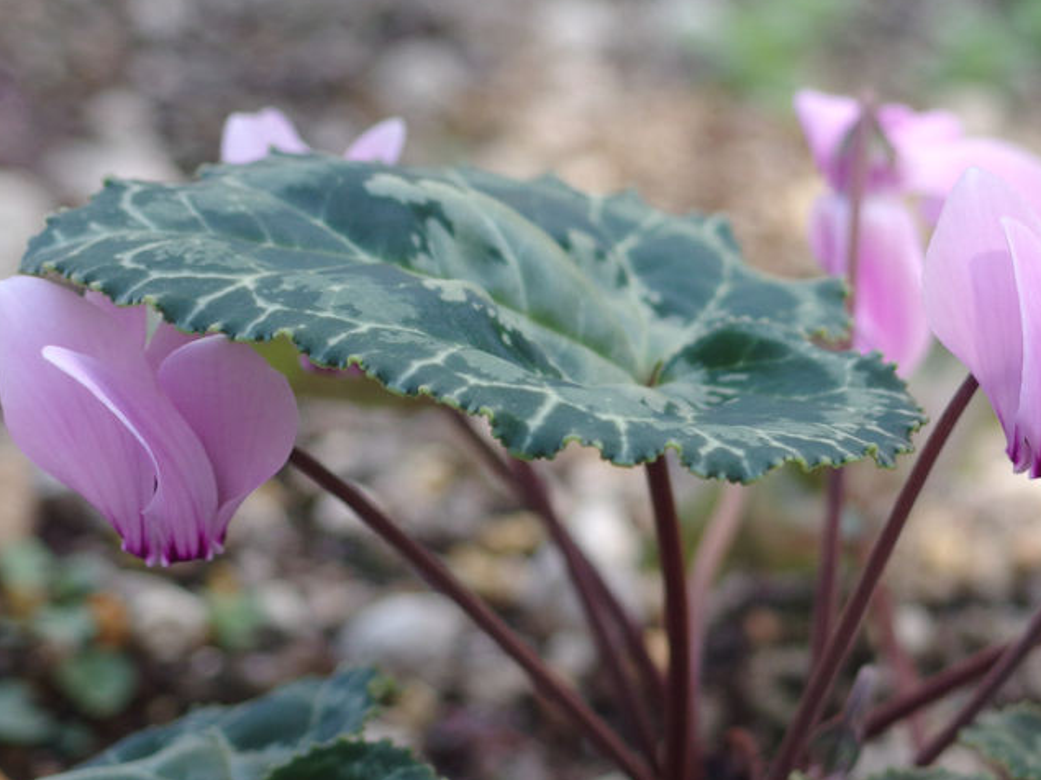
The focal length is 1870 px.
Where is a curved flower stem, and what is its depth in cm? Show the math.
Pixel: (848, 305)
Endpoints: (813, 662), (869, 94)
Size in the image = sqrt((869 - 813)^2 + (662 - 94)^2) = 571 px
Actual size ≈ 5.3 cm
Distance = focal length * actual size / size in the image = 1870 * 5.3 / 571 = 17.4 cm
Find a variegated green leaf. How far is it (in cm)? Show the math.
Pixel: (499, 310)
Endpoints: (56, 215), (915, 410)
Size in the image = sqrt((915 - 56)^2 + (410 - 215)^2) = 881 px
Actual size ≈ 6.5 cm
Distance = focal length * actual size / size in the image = 1870 * 6.5 / 881 = 13.8 cm
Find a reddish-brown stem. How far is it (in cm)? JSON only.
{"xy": [838, 653], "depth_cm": 14.2}
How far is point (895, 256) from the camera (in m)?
0.180
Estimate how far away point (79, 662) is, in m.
0.210
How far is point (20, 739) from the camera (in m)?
0.201
